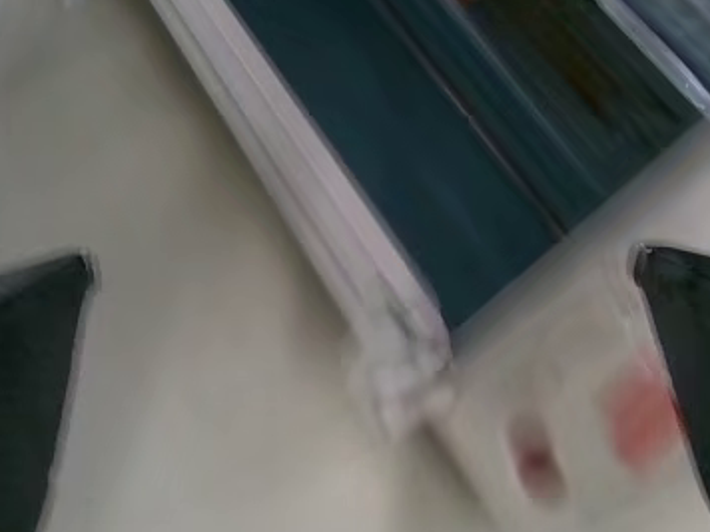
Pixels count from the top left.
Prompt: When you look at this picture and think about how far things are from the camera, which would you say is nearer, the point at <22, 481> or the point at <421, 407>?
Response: The point at <22, 481>.

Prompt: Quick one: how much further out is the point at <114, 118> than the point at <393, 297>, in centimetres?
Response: Approximately 4.6 cm.

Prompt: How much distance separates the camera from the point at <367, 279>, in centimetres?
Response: Approximately 24.3 cm.

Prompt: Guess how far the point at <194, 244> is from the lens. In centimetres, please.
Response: Approximately 26.2 cm.

